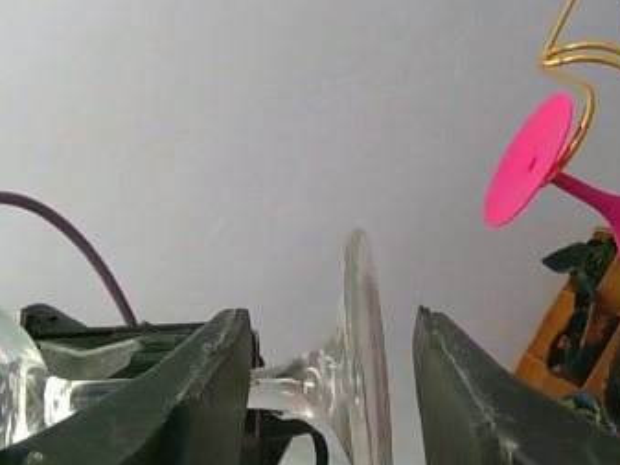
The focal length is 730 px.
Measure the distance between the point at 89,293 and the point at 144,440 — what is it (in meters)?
0.811

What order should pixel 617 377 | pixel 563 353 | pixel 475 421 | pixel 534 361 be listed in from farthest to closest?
pixel 534 361, pixel 563 353, pixel 617 377, pixel 475 421

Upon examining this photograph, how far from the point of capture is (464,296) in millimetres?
858

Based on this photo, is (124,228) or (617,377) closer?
(617,377)

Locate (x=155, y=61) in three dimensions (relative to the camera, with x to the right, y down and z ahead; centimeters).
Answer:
(-17.7, -19.7, 84.4)

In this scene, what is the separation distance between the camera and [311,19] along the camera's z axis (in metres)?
0.844

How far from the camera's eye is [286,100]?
84.7 centimetres

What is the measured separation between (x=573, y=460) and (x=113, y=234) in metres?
0.821

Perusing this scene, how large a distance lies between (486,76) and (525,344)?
0.325 meters

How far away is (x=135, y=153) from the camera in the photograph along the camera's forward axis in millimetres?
848

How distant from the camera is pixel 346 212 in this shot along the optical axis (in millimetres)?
853

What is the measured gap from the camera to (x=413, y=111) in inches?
33.43

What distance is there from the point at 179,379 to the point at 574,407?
64.3 cm

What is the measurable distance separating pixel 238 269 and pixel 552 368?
0.369 m

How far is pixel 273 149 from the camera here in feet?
2.787

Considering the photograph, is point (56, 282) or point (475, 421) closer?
point (475, 421)

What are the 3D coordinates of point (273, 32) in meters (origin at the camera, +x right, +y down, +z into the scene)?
(-0.042, -0.233, 0.844)

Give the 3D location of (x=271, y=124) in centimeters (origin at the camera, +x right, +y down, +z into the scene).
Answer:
(-4.4, -12.6, 84.8)

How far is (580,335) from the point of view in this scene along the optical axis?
2.327ft

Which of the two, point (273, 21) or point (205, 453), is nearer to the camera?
point (205, 453)

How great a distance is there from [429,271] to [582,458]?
0.793 m

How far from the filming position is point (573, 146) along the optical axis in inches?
12.66

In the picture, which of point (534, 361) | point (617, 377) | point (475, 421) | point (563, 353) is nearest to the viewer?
point (475, 421)
